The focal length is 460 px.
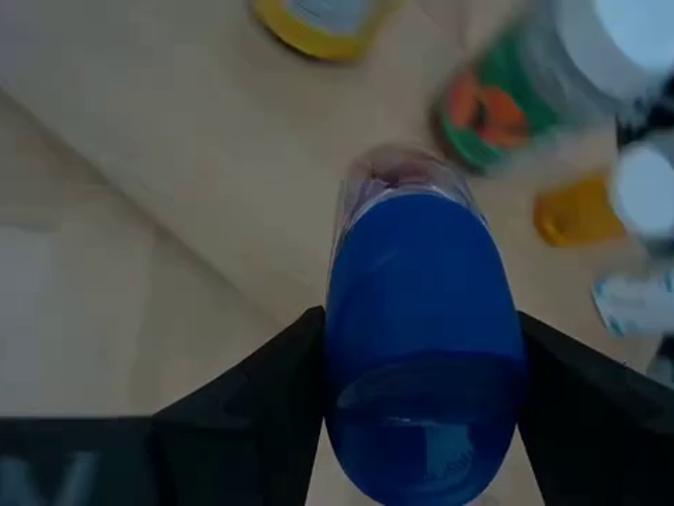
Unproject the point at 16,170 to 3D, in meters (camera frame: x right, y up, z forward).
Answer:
(-0.158, 0.041, 0.239)

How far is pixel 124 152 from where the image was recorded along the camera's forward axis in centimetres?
21.1

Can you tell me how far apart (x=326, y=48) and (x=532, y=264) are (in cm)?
16.9

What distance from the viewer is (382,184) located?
4.06 inches

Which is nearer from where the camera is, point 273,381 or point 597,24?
point 273,381

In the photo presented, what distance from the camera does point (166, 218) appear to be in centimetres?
21.2

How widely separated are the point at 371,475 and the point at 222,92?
0.638ft

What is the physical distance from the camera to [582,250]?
0.910ft

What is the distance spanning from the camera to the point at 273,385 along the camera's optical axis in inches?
2.73

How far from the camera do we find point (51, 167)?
0.799ft

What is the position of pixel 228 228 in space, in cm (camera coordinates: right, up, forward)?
(-5.0, 1.1, 21.8)

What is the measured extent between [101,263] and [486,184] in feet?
0.702

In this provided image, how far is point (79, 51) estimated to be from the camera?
21.2cm

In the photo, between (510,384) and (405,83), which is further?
(405,83)

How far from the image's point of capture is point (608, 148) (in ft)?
1.163

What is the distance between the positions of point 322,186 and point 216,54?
8.2 cm
